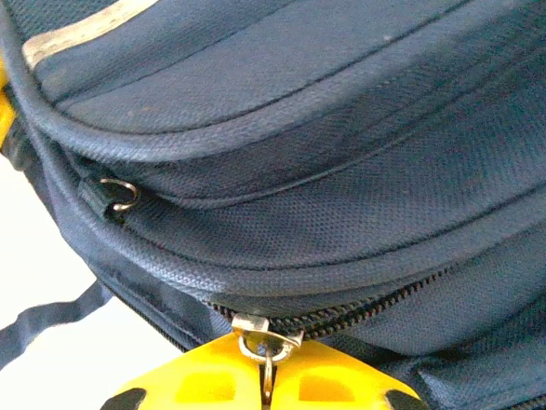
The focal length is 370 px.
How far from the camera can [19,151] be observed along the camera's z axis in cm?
12.0

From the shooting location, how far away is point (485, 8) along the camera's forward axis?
67 mm

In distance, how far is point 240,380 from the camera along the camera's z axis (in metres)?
0.067

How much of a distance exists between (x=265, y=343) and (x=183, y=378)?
1.9 centimetres

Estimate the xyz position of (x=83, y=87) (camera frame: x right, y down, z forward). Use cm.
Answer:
(-4.3, -2.7, 8.2)

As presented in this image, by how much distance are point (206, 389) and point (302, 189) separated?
0.045m

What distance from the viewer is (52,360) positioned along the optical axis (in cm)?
22.2

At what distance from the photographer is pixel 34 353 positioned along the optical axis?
22.5cm

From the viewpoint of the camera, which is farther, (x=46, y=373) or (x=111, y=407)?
(x=46, y=373)

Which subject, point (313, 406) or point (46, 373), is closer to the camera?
point (313, 406)

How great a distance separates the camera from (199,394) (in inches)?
2.77

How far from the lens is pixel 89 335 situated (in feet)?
0.726

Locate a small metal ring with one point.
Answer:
(115, 194)

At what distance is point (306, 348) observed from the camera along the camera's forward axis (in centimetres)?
8.0

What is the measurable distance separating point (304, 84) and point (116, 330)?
20.7 centimetres

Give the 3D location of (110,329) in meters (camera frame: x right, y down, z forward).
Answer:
(-0.099, 0.076, 0.219)
